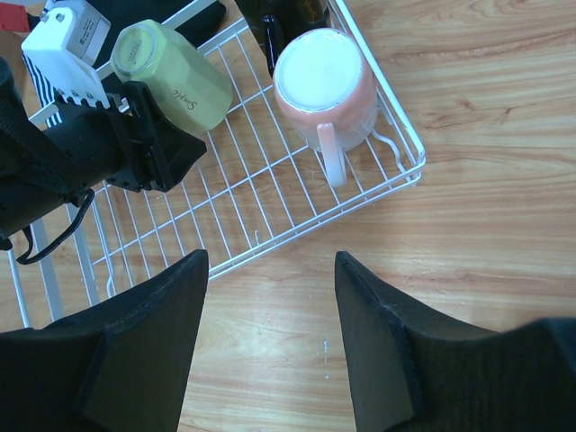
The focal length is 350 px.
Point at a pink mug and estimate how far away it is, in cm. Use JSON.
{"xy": [319, 76], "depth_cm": 28.1}
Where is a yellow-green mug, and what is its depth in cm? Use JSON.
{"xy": [175, 76], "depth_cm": 31.0}
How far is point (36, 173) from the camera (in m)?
0.24
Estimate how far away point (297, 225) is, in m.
0.41
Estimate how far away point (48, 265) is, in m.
0.42
